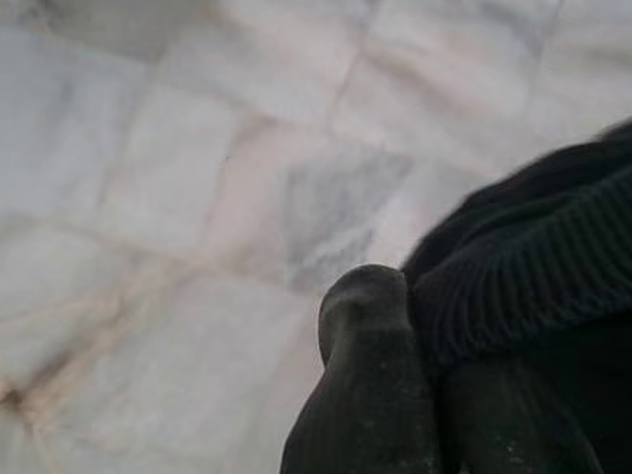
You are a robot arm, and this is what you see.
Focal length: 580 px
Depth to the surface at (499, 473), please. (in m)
Approximately 0.053m
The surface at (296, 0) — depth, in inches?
Approximately 36.2in
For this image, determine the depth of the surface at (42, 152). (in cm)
Approximately 81.5cm
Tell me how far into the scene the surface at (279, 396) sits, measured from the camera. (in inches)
Approximately 26.3in
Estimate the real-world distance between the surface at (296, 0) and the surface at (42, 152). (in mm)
Approximately 430mm
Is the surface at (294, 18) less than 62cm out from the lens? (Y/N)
N
